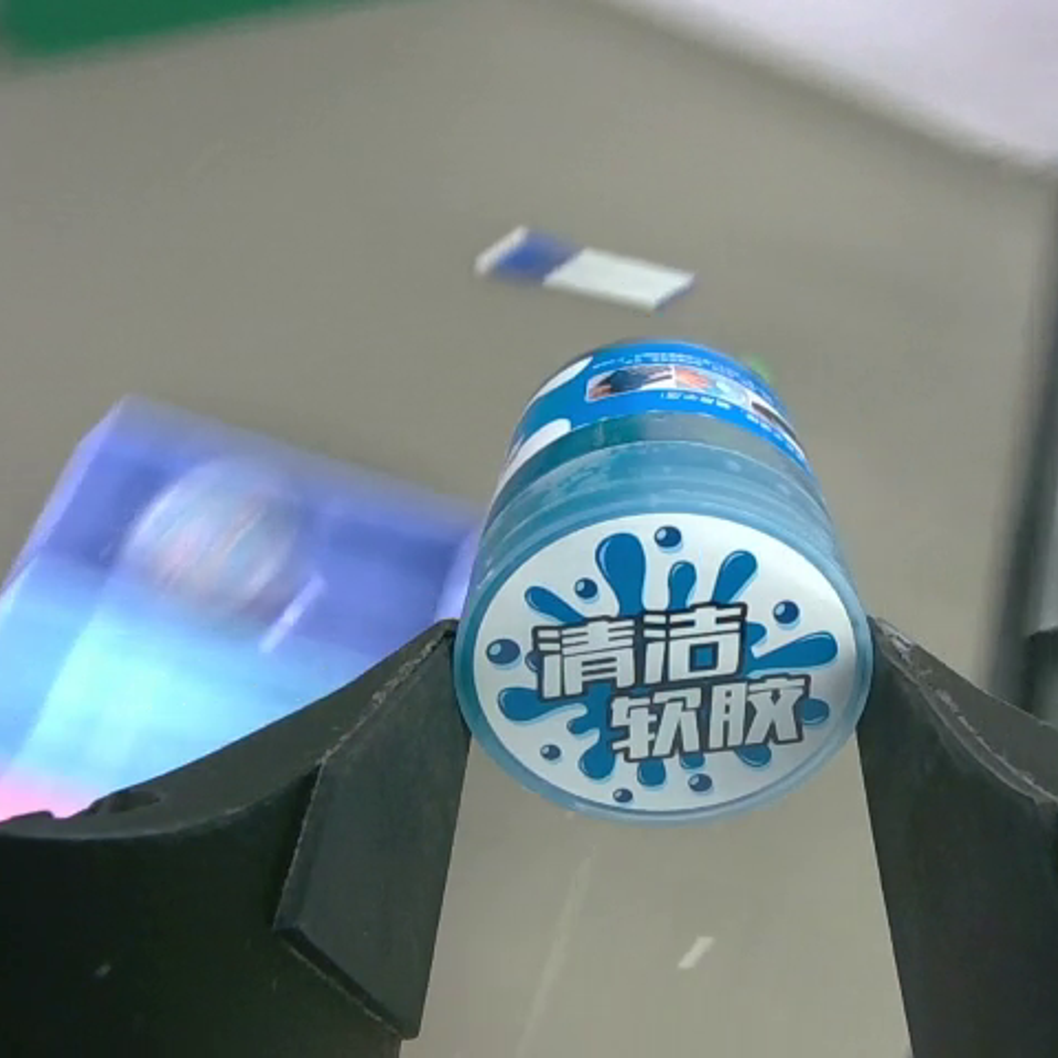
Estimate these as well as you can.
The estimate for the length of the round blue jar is 85 millimetres.
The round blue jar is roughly 60 millimetres across.
